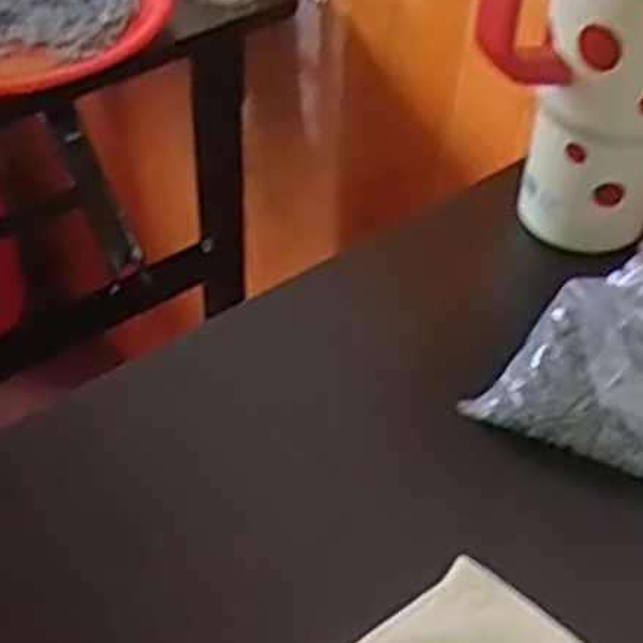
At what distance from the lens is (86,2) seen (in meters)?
0.77

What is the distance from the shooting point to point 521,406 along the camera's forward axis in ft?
1.57

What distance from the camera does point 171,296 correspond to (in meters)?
0.95

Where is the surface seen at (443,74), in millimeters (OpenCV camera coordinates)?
(90, -183, 785)

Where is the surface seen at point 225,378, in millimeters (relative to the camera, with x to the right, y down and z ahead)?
(-45, 27, 489)

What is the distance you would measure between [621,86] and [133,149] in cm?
92.9

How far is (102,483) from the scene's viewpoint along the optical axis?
450 millimetres

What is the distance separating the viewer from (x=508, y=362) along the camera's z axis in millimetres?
500

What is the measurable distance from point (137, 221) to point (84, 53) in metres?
0.73

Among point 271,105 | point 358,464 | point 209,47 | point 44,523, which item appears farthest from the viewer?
point 271,105

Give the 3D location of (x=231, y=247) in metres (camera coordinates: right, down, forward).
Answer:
(-0.084, -0.068, 0.965)

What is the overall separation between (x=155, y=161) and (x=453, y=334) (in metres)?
0.86

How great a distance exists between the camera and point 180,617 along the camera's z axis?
497mm

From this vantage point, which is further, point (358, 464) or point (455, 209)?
point (455, 209)

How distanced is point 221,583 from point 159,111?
36.30 inches

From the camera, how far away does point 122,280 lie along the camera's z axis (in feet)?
3.00

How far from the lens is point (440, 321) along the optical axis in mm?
595

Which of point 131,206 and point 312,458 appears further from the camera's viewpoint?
point 131,206

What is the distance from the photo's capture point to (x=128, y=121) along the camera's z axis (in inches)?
50.96

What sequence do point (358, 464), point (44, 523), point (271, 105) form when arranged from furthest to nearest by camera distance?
point (271, 105) → point (358, 464) → point (44, 523)

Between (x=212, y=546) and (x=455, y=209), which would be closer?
(x=212, y=546)

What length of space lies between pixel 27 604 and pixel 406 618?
17.0 cm

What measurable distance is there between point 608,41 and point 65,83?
365 millimetres
